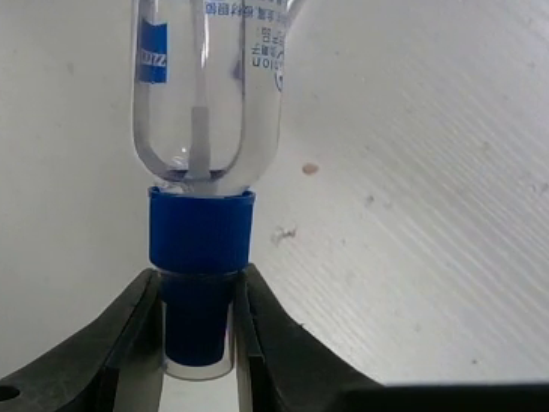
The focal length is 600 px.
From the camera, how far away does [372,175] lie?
0.219 meters

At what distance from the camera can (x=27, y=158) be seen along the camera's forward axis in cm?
25.0

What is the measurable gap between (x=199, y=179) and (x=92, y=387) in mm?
58

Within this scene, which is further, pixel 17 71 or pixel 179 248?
pixel 17 71

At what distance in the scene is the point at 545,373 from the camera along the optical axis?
220mm

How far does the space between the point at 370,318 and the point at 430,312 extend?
0.022 meters

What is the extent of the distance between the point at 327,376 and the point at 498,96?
0.154m

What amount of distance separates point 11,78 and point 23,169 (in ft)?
0.128

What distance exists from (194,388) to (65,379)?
1.8 centimetres

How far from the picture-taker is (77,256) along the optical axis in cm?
25.5

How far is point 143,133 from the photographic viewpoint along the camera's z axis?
4.98 inches

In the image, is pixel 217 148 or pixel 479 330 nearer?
pixel 217 148

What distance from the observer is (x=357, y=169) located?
0.720 feet

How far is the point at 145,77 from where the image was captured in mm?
123

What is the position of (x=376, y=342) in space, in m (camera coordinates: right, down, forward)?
(0.039, 0.052, 0.232)

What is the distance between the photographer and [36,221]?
0.840 feet

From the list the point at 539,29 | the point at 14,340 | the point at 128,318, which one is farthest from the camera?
the point at 14,340

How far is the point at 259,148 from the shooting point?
129 mm

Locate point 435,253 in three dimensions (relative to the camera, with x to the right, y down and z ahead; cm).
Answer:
(5.7, 1.7, 22.0)

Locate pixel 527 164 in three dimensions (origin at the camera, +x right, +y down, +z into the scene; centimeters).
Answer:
(8.4, -1.4, 20.6)

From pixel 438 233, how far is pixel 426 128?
0.038m

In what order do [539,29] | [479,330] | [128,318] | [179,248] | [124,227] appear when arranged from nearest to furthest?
[128,318], [179,248], [539,29], [479,330], [124,227]

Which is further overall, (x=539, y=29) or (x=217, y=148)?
(x=539, y=29)
